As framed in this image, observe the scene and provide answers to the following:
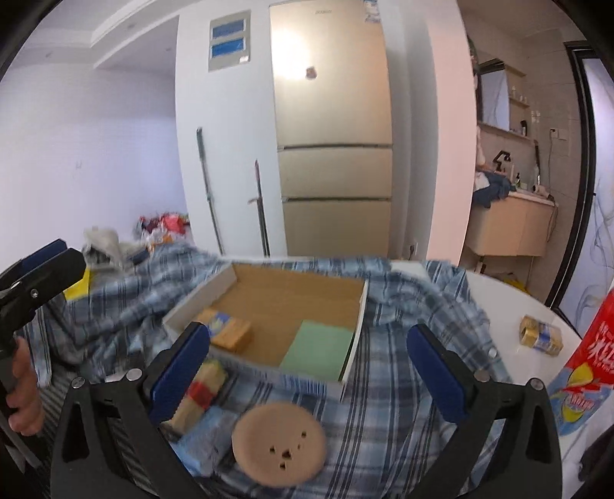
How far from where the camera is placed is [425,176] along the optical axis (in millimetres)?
1175

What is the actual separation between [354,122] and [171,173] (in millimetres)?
2999

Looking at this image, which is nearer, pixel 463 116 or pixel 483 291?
pixel 483 291

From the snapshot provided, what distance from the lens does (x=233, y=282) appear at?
41.8cm

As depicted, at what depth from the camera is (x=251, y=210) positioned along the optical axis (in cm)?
169.4

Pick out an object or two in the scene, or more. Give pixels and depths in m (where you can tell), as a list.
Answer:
- small gold packet (541, 337)
- round tan disc (279, 443): 0.143 m
- worktop (498, 292): 0.345 m

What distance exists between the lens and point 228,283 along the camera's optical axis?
0.41 meters

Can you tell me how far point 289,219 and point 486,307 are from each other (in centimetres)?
96.0

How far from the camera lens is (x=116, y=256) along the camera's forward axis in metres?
0.41

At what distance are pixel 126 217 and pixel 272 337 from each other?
10.082 ft

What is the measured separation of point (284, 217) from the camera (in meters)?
1.15

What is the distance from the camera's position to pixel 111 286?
0.33 m

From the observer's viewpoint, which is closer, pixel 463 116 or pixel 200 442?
pixel 200 442

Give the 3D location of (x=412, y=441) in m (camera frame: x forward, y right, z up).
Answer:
(0.143, 0.093, -0.162)

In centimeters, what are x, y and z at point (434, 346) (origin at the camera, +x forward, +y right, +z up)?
(7.7, 5.0, -3.5)

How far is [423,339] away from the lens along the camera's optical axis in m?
0.09

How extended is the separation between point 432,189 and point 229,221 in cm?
143.6
